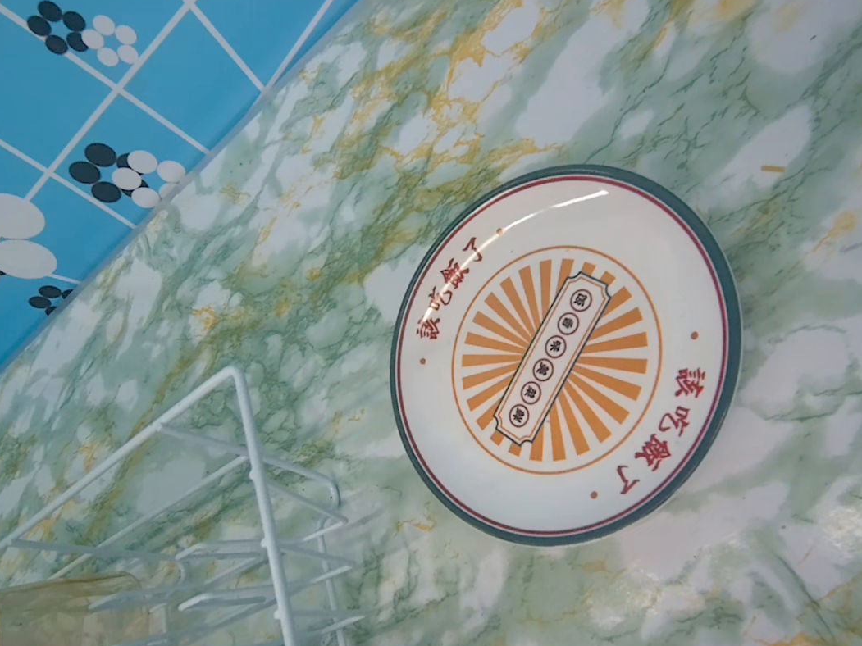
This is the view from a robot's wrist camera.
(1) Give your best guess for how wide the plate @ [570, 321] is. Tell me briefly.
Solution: Edge to edge, the plate @ [570, 321] spans 0.174 m.
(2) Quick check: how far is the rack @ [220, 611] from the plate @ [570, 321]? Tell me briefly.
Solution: Taking depth into account, the rack @ [220, 611] and the plate @ [570, 321] are 0.301 m apart.
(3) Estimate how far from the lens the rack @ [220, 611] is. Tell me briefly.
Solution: The depth of the rack @ [220, 611] is 0.380 m.
